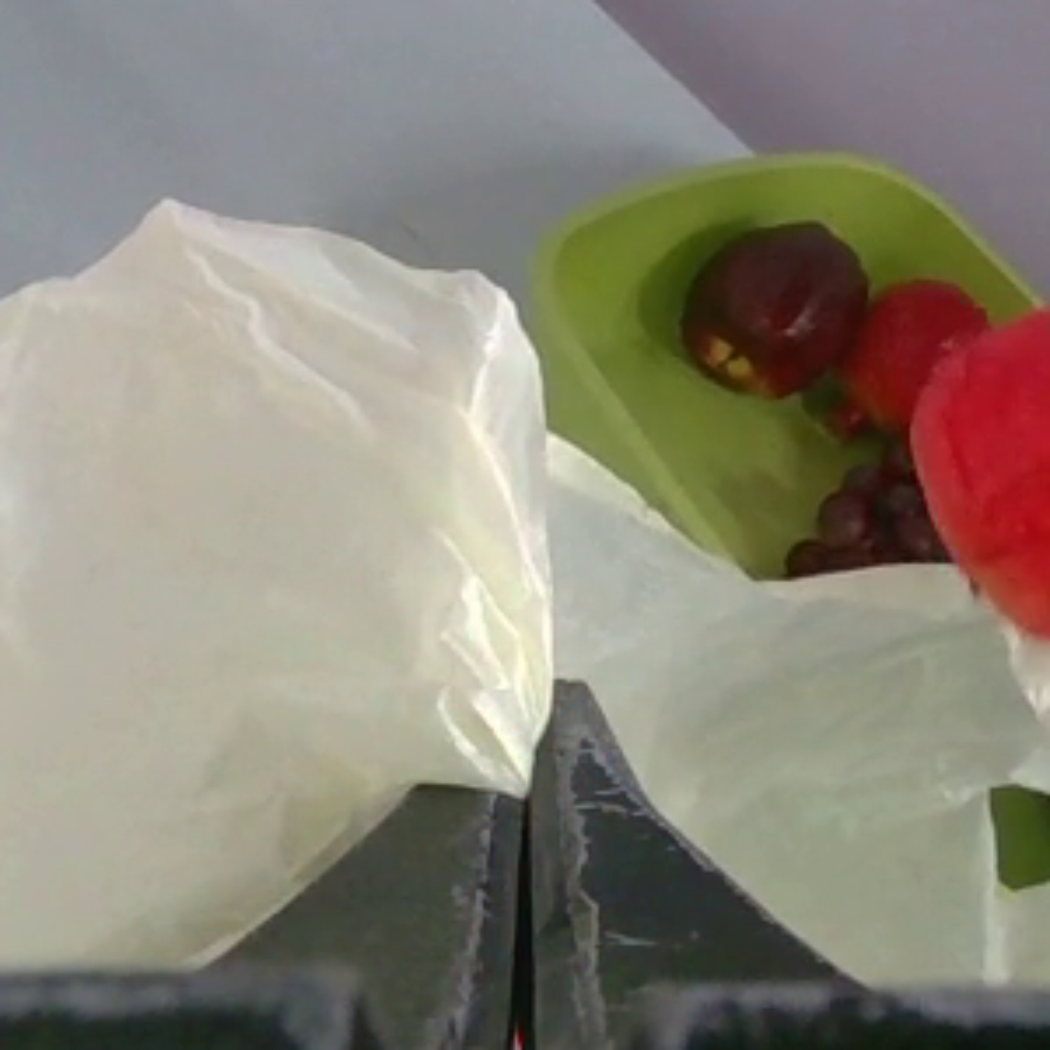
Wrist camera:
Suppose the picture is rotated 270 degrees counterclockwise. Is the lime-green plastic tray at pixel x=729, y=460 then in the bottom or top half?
bottom
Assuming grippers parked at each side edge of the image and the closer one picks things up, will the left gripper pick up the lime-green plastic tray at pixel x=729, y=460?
no
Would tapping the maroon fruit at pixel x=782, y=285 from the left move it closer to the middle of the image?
no
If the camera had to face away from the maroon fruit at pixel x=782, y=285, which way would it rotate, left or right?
left
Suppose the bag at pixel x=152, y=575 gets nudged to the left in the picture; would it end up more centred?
no
